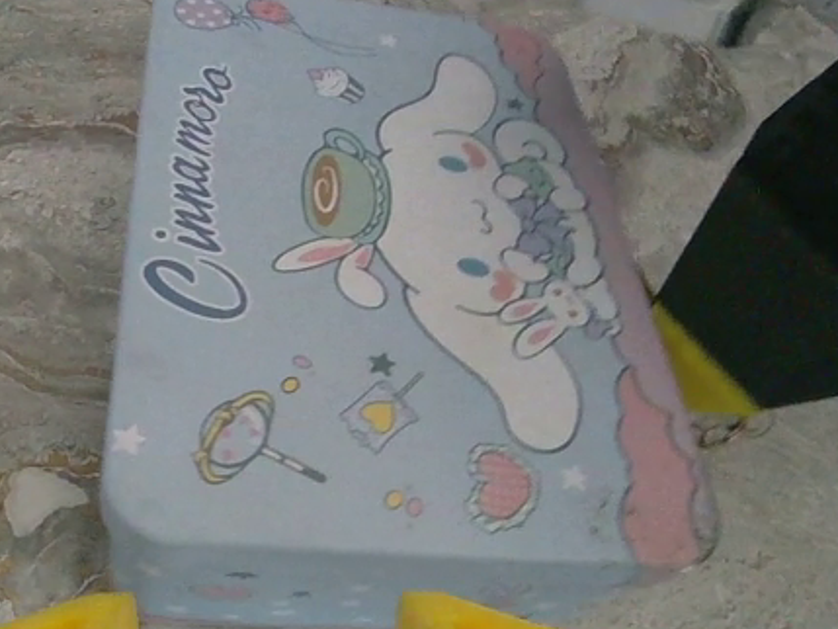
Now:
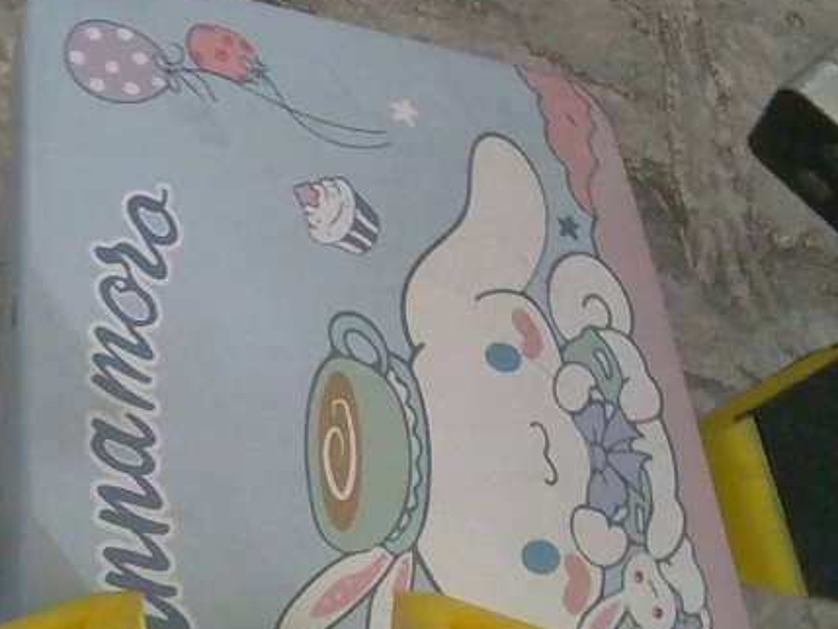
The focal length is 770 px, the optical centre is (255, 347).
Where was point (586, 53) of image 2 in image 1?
hidden
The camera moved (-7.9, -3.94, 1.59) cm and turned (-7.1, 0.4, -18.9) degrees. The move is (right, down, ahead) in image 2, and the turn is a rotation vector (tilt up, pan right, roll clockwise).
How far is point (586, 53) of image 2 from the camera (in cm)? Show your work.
In image 1: hidden, so can't triangulate
Depth by eye ≈ 30.4 cm
